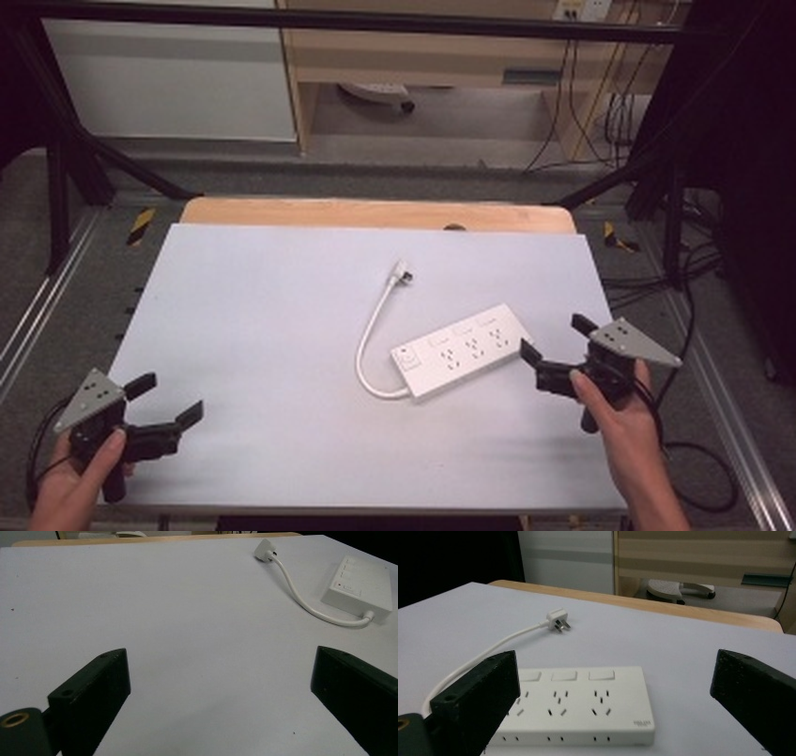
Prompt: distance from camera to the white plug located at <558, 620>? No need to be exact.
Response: 36 centimetres

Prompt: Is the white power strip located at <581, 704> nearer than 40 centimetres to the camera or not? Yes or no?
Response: Yes

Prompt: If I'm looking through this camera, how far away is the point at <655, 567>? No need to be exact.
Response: 134 centimetres

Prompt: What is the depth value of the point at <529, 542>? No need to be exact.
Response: 152 centimetres

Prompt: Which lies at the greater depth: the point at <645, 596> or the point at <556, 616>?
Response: The point at <645, 596>

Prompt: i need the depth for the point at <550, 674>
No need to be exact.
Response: 24 centimetres

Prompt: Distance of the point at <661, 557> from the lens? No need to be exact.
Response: 129 centimetres

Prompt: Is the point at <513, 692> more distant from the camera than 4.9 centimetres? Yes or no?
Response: Yes

